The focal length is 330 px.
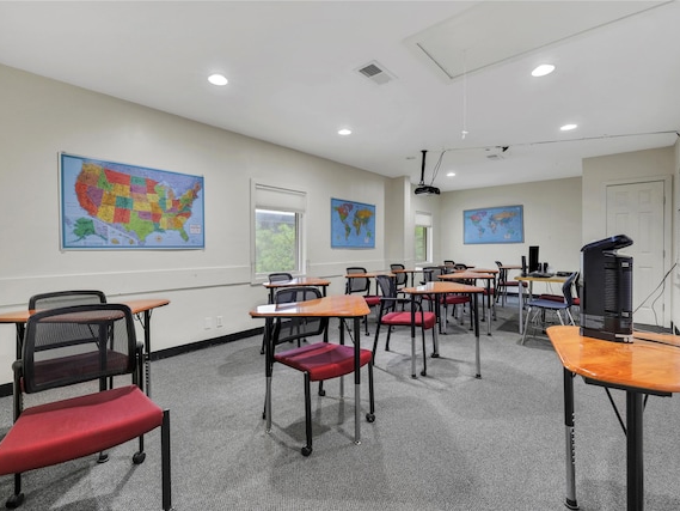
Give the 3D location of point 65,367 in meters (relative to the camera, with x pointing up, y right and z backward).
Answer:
(-0.53, -1.31, -1.53)

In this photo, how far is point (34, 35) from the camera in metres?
2.45

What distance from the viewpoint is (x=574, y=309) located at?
648 centimetres

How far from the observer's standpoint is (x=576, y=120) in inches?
170

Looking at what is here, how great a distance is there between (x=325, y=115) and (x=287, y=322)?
2.85 meters

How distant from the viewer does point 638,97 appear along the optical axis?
367cm

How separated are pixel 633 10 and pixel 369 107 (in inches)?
89.5

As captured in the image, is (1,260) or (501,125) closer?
(1,260)

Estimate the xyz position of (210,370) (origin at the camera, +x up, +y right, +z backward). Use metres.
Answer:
(-1.19, -1.34, -3.39)

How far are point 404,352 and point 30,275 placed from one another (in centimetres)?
383

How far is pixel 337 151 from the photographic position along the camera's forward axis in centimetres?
563

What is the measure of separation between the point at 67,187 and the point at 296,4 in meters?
2.71

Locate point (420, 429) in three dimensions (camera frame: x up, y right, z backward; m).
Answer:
(-1.19, 0.55, -2.28)

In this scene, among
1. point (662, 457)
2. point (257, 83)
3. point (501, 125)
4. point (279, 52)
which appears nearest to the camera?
point (662, 457)

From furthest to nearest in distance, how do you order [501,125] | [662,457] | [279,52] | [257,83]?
[501,125], [257,83], [279,52], [662,457]

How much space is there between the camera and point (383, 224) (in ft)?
24.5

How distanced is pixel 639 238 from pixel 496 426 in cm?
524

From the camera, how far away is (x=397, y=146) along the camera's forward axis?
213 inches

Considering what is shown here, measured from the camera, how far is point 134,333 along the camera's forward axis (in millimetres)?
1651

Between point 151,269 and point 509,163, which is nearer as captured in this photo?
point 151,269

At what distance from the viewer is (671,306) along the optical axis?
5.31m

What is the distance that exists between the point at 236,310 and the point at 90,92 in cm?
292

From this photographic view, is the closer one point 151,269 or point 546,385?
point 546,385
